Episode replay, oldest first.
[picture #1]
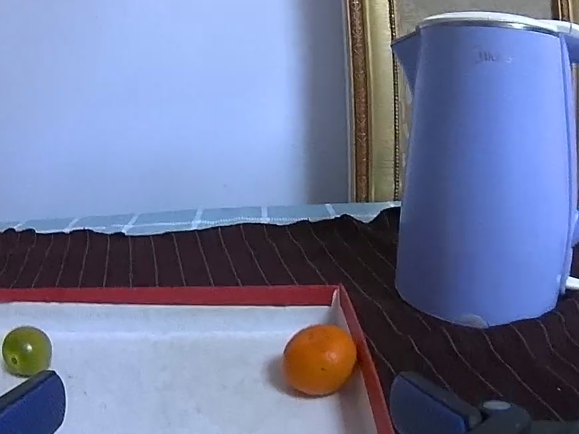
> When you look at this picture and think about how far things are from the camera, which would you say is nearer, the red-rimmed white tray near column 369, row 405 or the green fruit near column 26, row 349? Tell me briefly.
The red-rimmed white tray is closer to the camera.
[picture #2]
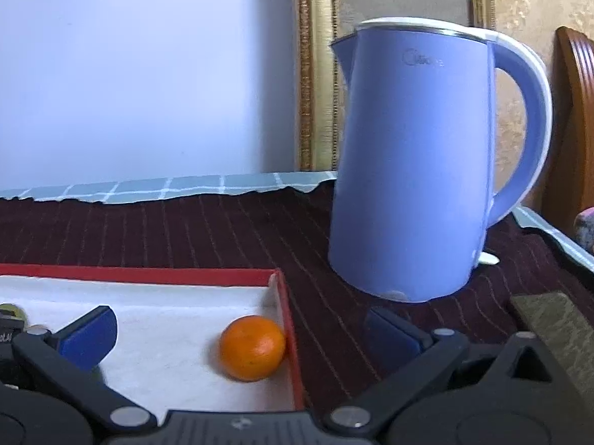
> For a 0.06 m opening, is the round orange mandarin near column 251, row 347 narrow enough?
Yep.
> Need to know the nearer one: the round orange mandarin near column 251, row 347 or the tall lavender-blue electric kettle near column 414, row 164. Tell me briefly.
That would be the round orange mandarin.
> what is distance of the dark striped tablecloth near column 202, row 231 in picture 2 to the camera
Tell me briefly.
It's 0.425 m away.
